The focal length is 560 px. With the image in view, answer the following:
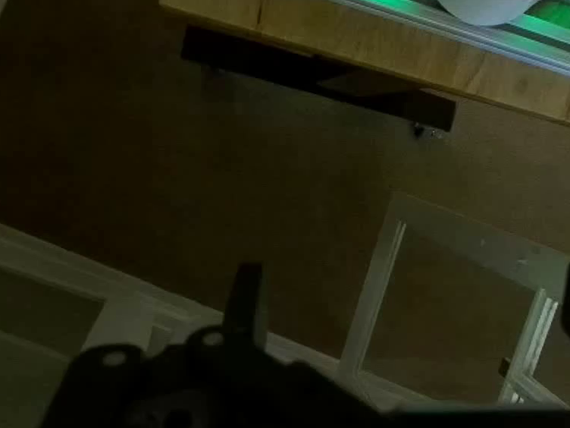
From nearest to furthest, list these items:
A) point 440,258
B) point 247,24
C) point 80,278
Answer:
point 247,24, point 80,278, point 440,258

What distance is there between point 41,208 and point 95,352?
128.2 cm

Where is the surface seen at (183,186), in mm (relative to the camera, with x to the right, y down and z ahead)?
(-236, -65, 1317)

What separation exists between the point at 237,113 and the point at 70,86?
36.9 cm

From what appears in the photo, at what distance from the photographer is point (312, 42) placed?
60.6cm

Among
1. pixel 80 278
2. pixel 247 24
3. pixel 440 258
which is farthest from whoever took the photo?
pixel 440 258

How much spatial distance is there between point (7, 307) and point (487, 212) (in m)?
1.10

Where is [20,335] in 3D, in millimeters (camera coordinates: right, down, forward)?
(-428, 196, 928)

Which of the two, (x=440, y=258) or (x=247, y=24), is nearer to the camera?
(x=247, y=24)

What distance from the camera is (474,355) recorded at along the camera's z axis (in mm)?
1443

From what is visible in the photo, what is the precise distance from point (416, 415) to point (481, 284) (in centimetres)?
141.8

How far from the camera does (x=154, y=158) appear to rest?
1299mm

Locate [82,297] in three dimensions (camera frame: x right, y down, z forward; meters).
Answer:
(-0.419, 0.174, 1.183)

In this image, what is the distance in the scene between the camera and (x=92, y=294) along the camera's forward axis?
121.4 centimetres

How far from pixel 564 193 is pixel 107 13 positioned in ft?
3.96

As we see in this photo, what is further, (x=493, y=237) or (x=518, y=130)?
(x=518, y=130)

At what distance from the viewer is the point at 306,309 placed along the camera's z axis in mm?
1401

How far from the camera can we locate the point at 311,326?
140.9cm

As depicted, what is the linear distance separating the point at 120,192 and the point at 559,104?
0.96m

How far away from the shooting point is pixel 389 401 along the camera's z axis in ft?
4.25

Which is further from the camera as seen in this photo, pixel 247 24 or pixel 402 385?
pixel 402 385

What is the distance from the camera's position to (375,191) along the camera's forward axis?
1.37 m

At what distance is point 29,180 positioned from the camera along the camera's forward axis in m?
1.27
